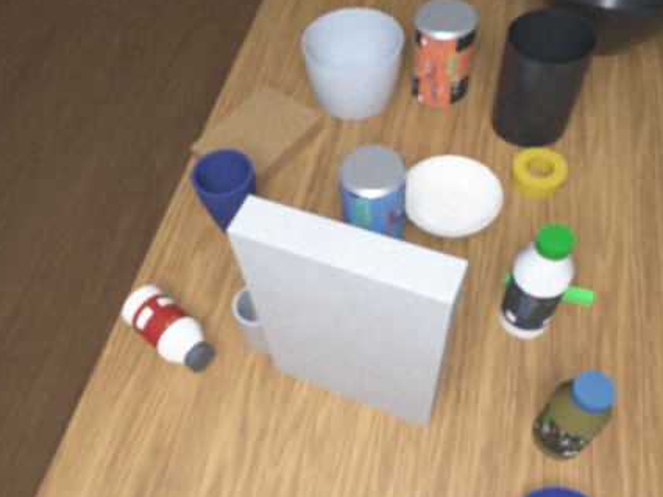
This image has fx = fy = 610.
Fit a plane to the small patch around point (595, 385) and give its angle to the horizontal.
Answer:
Roughly 0°.
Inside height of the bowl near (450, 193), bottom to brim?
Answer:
Roughly 2.6 centimeters.
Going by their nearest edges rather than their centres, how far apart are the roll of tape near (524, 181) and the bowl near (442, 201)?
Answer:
Roughly 3.0 centimeters.
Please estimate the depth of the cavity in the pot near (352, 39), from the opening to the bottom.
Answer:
Roughly 7.4 centimeters.
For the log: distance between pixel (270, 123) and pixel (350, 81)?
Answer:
Roughly 11.2 centimeters.
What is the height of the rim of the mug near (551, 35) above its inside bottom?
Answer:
Roughly 11.7 centimeters.
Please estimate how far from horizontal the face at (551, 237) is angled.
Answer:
Roughly 0°.
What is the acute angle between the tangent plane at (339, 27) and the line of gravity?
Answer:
Roughly 4°.
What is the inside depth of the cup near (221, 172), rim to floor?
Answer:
Roughly 8.2 centimeters.
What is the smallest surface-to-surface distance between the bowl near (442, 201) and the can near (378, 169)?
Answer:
Roughly 0.6 centimeters.
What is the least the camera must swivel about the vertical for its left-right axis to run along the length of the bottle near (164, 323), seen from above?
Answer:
Roughly 42°.
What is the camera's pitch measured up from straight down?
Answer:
Roughly 35°.
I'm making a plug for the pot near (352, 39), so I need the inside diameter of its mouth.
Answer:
Roughly 12.0 centimeters.
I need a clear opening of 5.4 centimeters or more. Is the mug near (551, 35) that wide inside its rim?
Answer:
Yes.
